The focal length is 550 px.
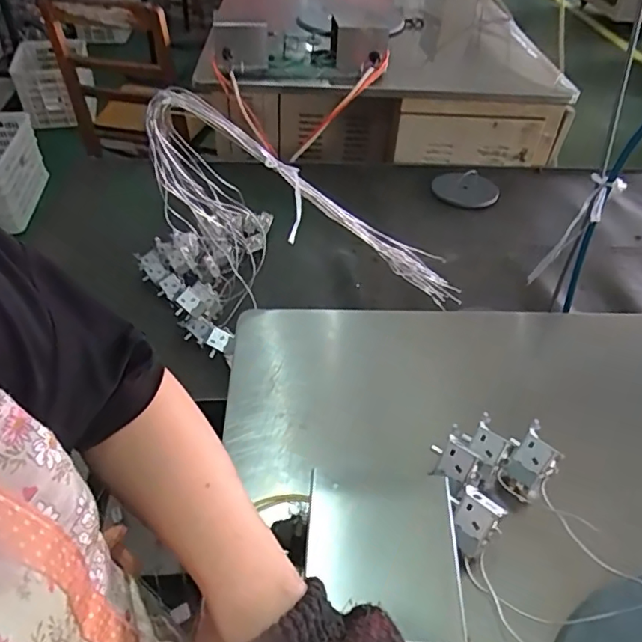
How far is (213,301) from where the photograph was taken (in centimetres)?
86.9

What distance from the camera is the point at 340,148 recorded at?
4.333 feet

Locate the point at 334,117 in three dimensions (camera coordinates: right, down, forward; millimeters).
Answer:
(32, -472, 1276)

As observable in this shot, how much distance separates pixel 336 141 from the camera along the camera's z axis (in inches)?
51.91

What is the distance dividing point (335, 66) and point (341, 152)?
0.651 feet

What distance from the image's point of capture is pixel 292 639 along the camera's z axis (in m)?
0.30

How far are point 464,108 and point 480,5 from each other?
2.673 feet

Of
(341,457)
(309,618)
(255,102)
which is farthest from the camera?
(255,102)

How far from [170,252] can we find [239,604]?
745mm

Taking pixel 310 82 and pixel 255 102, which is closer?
pixel 310 82

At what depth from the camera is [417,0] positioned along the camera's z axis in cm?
187.8

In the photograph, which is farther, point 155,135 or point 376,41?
point 376,41

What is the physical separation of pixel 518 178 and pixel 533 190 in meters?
0.07

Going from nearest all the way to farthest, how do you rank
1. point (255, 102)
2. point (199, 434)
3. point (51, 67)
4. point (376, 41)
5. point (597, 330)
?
point (199, 434)
point (597, 330)
point (376, 41)
point (255, 102)
point (51, 67)

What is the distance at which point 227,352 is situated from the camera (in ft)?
2.83

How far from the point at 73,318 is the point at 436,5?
1870mm

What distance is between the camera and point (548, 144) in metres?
1.32

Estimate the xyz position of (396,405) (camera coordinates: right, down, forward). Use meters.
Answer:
(0.106, 0.118, 0.771)

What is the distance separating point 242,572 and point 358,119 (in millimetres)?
1105

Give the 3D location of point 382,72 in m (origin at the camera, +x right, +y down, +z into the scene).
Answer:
(0.134, -0.537, 1.187)

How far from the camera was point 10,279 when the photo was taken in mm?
294

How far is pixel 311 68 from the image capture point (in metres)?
1.19

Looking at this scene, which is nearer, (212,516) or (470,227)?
(212,516)
